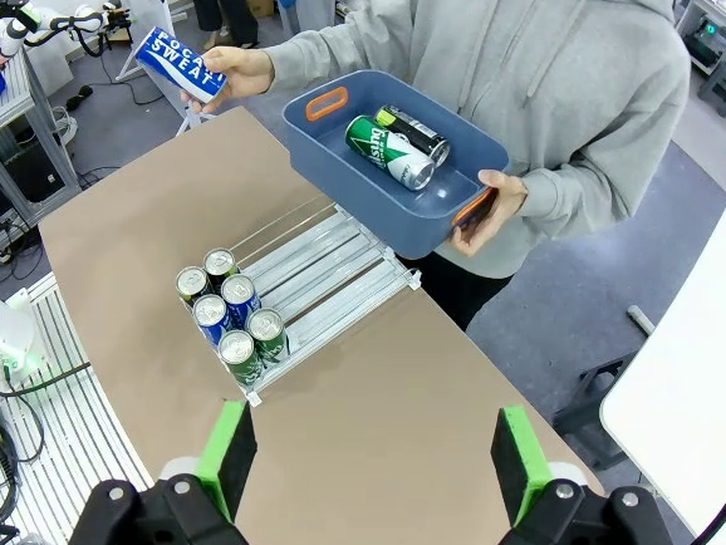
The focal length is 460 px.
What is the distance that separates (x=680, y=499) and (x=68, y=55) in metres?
3.90

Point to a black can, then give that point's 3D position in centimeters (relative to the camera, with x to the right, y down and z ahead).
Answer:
[413,132], at (7.2, -19.9, 61.9)

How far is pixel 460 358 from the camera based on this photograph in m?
0.78

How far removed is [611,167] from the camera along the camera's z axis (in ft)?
1.89

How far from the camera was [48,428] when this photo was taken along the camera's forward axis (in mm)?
775

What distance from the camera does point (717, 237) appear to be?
98.1cm

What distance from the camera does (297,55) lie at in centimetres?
65.2

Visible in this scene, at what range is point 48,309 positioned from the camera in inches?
36.05

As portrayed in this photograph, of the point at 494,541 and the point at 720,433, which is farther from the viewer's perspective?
the point at 720,433

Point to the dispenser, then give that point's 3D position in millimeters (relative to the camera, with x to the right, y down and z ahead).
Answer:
(329, 260), at (-63, -23, 862)

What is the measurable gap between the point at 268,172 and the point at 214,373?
45.9 cm

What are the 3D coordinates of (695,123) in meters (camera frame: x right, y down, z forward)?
(2.645, -1.212, 2.782)

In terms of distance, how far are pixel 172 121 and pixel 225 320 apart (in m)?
2.03

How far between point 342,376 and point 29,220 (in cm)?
180.4

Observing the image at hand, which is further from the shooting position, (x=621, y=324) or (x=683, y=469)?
(x=621, y=324)

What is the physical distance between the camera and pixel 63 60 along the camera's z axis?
7.638 feet

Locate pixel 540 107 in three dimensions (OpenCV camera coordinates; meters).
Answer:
(0.243, -0.228, 0.562)

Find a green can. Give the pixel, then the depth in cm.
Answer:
(390,152), 60.5 cm

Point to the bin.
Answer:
[343,152]

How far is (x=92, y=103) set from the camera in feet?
7.75

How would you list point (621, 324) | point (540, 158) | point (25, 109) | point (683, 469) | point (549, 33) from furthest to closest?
1. point (621, 324)
2. point (25, 109)
3. point (683, 469)
4. point (540, 158)
5. point (549, 33)
